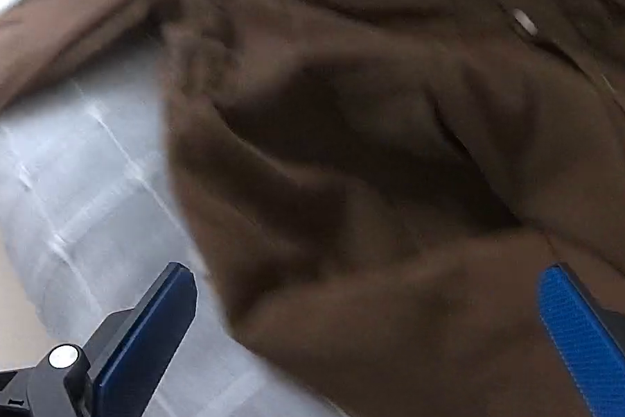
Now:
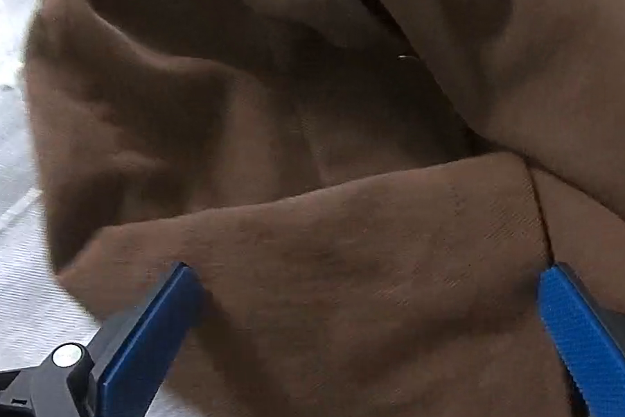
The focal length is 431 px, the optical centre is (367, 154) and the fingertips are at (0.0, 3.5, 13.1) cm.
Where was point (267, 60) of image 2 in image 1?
[369, 166]
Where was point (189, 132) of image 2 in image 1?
[319, 224]
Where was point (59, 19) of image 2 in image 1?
[202, 140]
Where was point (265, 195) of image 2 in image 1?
[382, 264]
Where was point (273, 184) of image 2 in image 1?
[386, 256]
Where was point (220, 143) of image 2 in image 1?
[343, 230]
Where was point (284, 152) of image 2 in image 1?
[389, 234]
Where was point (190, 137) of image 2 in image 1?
[320, 227]
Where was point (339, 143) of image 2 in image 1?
[425, 224]
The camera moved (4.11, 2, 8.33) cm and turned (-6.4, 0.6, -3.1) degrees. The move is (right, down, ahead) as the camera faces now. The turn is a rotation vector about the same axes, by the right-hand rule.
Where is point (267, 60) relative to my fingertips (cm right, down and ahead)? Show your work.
In image 1: (369, 166)
Lens distortion: small
Corrected for the turn = (369, 166) rotated by (6.4, -0.6, 3.1) degrees = (365, 118)
Shift in x = 365 - 267 = 98 px
Pixels from centre = 365 - 367 = -2 px
Depth = (focal length * move right - pixels from centre * move ahead) / shift = (431 * 4.11 - (-2) * 8.33) / 98 = (1771.41 - (-16.66)) / 98 = 1788.07 / 98 = 18.2 cm
Right of the camera: about -4.4 cm
Down from the camera: about -4.1 cm
From the fingertips = (right, down, depth) - fingertips = (-4.4, -4.1, 18.2) - (0.0, 3.5, 13.1) = (-4.4, -7.6, 5.1) cm
Would closing now pinch that exact spot? no
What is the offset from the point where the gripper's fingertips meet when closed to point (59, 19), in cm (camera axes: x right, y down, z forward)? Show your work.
In image 1: (202, 140)
Lens distortion: too large to triangulate
Depth: about 15.4 cm
Right of the camera: about -14.2 cm
Down from the camera: about -6.3 cm
From the fingertips = (right, down, depth) - fingertips = (-14.2, -6.3, 15.4) - (0.0, 3.5, 13.1) = (-14.2, -9.8, 2.3) cm
Would closing now pinch that exact spot? no
